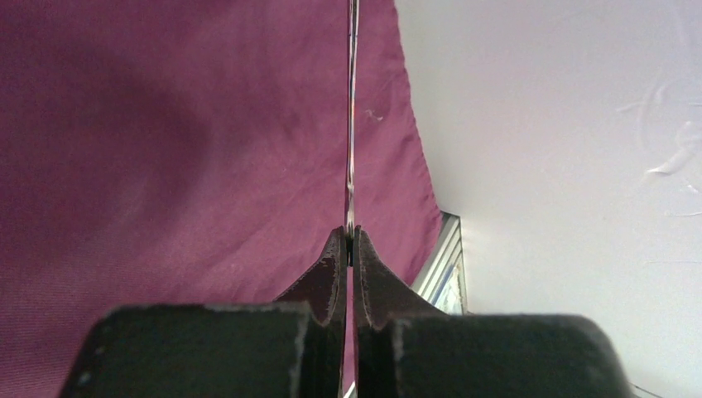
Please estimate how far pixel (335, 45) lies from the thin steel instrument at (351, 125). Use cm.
Around 4 centimeters.

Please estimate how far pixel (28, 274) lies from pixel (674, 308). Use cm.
Around 50 centimeters.

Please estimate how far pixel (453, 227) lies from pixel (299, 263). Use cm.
Around 28 centimeters.

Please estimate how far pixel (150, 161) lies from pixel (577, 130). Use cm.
Around 28 centimeters.

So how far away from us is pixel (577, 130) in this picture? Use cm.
Around 26 centimeters.

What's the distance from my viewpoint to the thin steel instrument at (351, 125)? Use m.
Around 0.20 meters.

